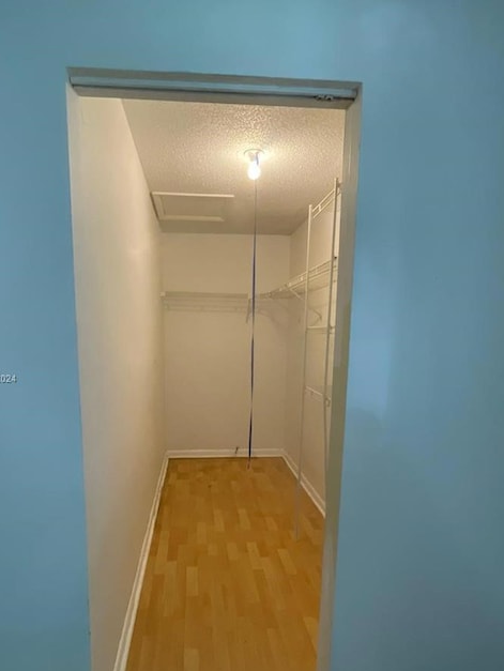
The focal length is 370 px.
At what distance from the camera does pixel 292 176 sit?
267 cm

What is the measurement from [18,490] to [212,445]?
3438mm

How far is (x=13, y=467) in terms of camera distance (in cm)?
92

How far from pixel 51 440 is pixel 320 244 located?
279cm

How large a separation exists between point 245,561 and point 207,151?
8.14 ft

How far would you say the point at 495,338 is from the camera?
3.76ft

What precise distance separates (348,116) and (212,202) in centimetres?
216

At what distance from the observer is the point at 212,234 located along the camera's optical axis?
13.7 ft

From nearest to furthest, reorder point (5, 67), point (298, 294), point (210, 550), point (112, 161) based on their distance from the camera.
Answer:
point (5, 67) < point (112, 161) < point (210, 550) < point (298, 294)

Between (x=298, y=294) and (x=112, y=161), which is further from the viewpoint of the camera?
(x=298, y=294)

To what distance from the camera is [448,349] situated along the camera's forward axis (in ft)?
3.70

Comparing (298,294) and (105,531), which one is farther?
(298,294)

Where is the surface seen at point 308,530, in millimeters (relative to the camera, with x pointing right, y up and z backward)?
(417, -1463, -2653)

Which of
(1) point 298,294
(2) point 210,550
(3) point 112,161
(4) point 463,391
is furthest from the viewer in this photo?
(1) point 298,294

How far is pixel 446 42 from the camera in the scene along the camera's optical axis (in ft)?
3.63

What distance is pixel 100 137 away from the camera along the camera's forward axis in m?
1.34

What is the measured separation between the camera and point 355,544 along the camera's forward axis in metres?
1.09

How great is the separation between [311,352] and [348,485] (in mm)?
2330

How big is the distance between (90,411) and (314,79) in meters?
1.08

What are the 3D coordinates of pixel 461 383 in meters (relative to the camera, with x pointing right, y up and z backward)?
(0.61, -0.15, -1.13)

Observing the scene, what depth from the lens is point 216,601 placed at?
1.82m

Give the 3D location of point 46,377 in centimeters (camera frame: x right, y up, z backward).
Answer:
(-55, -12, -94)

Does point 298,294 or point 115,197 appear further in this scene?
point 298,294
